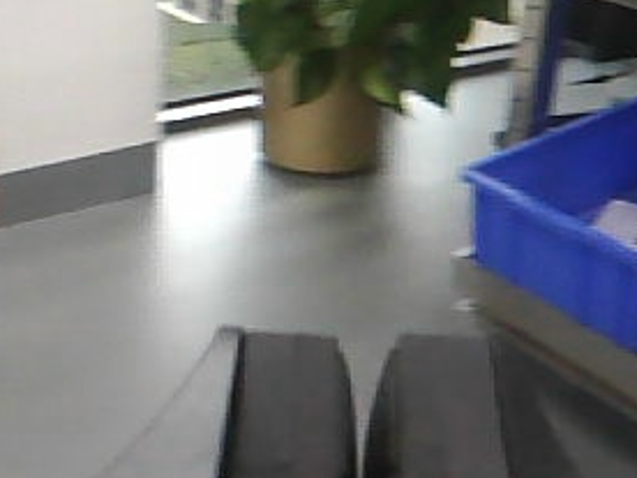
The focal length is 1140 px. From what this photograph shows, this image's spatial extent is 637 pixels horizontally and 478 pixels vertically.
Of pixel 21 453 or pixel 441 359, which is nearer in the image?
pixel 441 359

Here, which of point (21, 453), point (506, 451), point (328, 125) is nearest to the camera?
point (506, 451)

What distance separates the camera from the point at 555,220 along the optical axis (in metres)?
1.569

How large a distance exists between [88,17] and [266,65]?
38.3 cm

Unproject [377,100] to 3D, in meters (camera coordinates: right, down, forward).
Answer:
(0.119, -0.281, 2.296)

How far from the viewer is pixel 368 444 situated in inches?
4.27

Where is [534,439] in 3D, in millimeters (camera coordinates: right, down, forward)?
(19, 17, 101)

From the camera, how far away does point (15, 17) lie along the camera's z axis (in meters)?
1.950

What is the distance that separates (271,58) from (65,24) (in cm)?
42.0

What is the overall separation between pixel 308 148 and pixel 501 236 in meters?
0.797

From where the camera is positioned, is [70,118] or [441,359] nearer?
[441,359]

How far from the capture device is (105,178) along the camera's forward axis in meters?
2.224

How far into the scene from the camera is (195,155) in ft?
8.272

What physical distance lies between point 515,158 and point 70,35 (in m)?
0.835

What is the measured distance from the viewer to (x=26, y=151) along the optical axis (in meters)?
2.068

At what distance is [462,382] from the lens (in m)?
0.107

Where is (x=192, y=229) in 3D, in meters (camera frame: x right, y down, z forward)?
(-0.243, -0.018, 2.205)

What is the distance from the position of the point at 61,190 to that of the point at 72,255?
0.153 m

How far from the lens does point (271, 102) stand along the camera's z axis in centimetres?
239.1

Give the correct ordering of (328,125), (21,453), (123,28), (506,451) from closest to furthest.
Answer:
(506,451), (21,453), (123,28), (328,125)

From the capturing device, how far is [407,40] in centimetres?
224.3

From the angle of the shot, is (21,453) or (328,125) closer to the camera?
(21,453)

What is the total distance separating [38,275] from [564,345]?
92.6 cm
